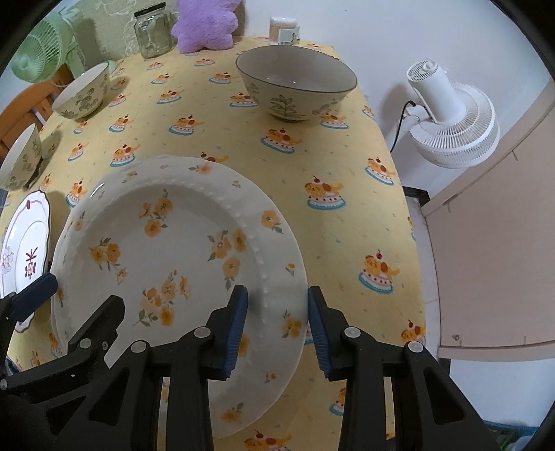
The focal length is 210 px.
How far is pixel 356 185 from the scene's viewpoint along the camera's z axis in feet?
0.66

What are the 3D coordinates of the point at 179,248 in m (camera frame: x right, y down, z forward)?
(-0.070, 0.008, 0.145)

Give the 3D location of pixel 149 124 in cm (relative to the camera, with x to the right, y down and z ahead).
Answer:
(-16.1, -14.4, 20.9)

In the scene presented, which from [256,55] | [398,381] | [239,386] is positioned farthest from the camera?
[256,55]

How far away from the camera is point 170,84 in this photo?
0.24 m

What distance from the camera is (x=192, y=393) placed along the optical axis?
47 millimetres

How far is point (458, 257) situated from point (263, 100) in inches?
45.42

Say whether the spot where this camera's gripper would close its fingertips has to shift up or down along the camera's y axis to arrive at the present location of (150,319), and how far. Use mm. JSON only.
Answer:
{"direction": "down", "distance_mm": 24}

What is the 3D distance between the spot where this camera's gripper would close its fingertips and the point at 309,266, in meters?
0.05

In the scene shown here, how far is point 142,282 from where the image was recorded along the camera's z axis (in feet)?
0.45

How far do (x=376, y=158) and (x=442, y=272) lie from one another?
3.602ft

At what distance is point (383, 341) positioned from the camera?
15.3 centimetres

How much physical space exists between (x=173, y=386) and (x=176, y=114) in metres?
0.28

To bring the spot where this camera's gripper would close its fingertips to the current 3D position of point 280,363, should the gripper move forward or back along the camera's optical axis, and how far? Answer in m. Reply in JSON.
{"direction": "back", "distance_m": 0.029}

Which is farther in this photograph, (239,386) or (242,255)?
(242,255)

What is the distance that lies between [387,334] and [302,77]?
29.4 centimetres

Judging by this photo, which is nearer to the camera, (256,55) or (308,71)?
(256,55)

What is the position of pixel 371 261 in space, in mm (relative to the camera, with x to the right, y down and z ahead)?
(84, 20, 176)

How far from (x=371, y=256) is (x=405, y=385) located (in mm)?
136

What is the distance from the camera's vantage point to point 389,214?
0.20 m

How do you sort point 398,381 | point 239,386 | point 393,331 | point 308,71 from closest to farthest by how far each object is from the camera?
point 398,381
point 239,386
point 393,331
point 308,71

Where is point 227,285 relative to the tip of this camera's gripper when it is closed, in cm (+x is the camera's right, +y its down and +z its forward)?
(-3.3, -0.5, 0.7)

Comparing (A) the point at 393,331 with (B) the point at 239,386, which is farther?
(A) the point at 393,331

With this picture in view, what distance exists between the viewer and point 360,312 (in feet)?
0.53

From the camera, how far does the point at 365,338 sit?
0.07 meters

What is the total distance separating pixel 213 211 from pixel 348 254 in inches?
4.54

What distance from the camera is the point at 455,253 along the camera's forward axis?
81.5 centimetres
